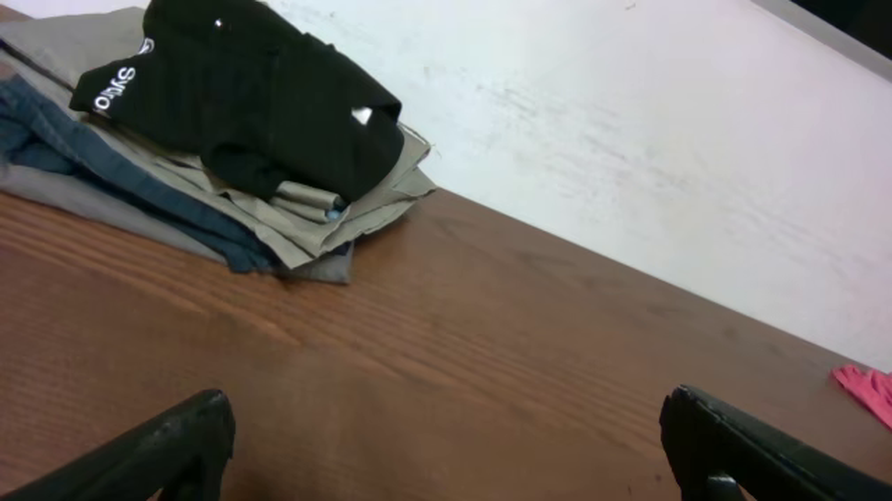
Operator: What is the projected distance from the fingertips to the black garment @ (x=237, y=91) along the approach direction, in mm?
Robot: 275 mm
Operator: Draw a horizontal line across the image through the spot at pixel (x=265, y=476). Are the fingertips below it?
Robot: No
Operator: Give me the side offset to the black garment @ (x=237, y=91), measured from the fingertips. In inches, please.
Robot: Left 6.1 in
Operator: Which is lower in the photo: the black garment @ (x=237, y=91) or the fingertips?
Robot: The fingertips
